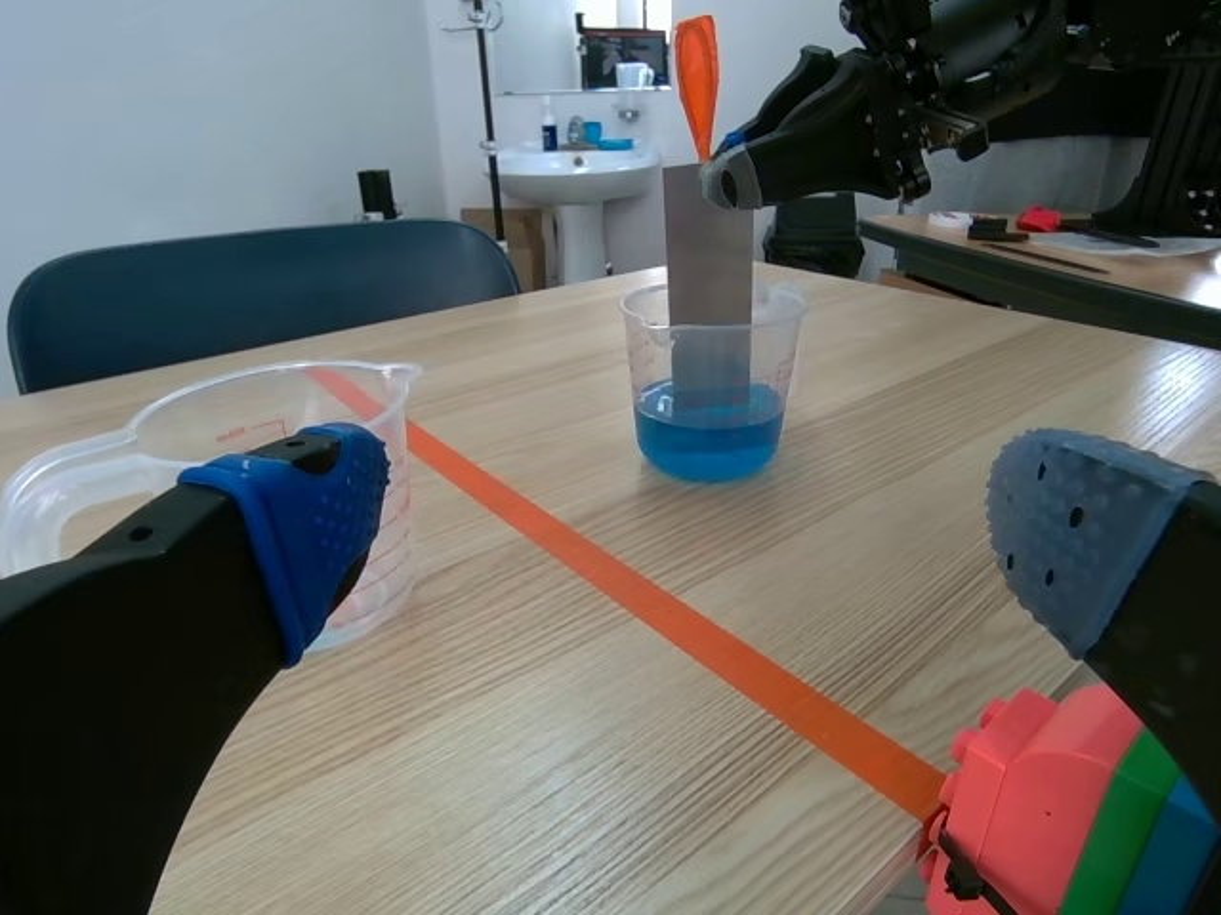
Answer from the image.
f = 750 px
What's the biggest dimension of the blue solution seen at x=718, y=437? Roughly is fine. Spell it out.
Three inches.
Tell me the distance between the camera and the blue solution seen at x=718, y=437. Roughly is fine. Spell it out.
Fifteen inches.
